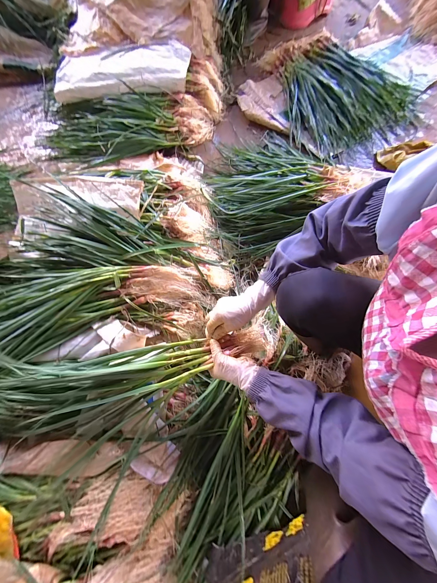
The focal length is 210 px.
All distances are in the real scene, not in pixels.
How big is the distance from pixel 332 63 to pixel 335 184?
2.392ft

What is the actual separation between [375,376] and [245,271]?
0.564 metres

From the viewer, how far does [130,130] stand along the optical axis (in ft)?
2.861

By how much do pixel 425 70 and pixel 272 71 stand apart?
68.3cm

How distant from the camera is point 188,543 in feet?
1.554

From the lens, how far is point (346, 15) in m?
1.078

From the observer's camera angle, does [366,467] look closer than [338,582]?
Yes

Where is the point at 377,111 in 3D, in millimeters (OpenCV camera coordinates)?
(668, -756, 897)

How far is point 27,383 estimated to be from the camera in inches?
19.05

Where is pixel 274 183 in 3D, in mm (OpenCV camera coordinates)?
(190, -366, 720)

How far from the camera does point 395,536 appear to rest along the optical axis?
0.678ft

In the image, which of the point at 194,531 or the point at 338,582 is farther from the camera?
the point at 194,531

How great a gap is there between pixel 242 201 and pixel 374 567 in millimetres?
867

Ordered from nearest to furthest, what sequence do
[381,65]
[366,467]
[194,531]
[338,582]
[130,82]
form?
[366,467] < [338,582] < [194,531] < [130,82] < [381,65]

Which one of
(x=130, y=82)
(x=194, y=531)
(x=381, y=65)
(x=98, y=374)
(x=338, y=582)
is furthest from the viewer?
(x=381, y=65)

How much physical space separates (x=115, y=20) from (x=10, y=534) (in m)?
1.644

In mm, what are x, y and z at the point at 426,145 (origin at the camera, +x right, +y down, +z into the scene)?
(798, -561, 820)

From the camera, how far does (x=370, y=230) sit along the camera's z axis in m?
0.296

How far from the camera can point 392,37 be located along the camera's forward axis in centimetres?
102.7

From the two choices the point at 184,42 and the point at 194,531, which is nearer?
the point at 194,531

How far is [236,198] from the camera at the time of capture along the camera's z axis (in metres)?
0.797

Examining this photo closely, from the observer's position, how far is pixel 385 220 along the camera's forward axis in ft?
0.814

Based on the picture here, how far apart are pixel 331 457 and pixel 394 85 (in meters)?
1.419
